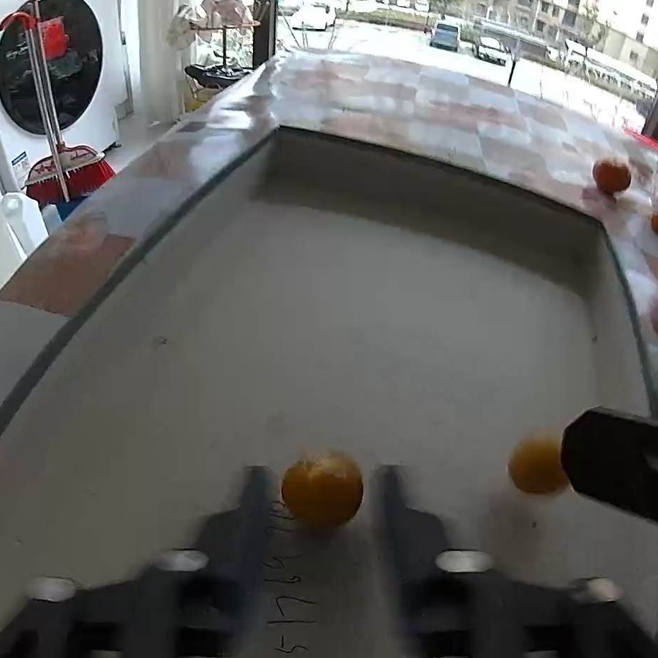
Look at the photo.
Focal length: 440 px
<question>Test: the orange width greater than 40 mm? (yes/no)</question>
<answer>no</answer>
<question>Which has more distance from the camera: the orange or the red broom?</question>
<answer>red broom</answer>
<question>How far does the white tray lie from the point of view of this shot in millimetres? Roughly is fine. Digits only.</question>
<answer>182</answer>
